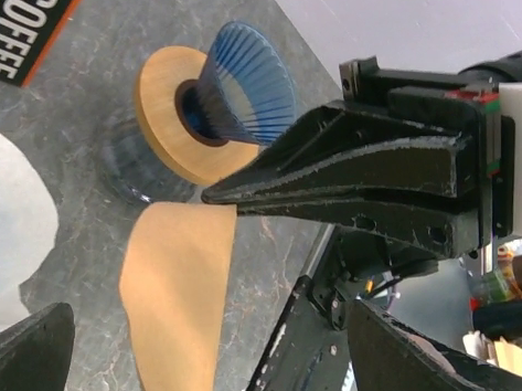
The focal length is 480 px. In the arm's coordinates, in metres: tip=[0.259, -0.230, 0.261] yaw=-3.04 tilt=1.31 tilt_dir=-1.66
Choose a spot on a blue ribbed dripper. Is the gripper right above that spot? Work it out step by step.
Blue ribbed dripper: at (231, 116)
Going straight down, the gripper lands at: (150, 329)
Error right in the image ≈ 0.088 m
Error up in the image ≈ 0.168 m
Image right, in the arm's axes = (cos(yaw), sin(yaw)) = (cos(-3.04), sin(-3.04)) = (-0.995, -0.101)
Image up, in the arm's axes = (-sin(yaw), cos(yaw)) = (0.101, -0.995)
Move = error right × image right + error up × image up = 0.088 × (-0.995, -0.101) + 0.168 × (0.101, -0.995) = (-0.071, -0.176) m
New position = tip + move = (0.259, -0.230) + (-0.071, -0.176) = (0.188, -0.406) m
Length of the move = √((-0.071)² + (-0.176)²) = 0.190 m
Lined up (within 0.02 m)? 0.190 ≥ 0.02, so no
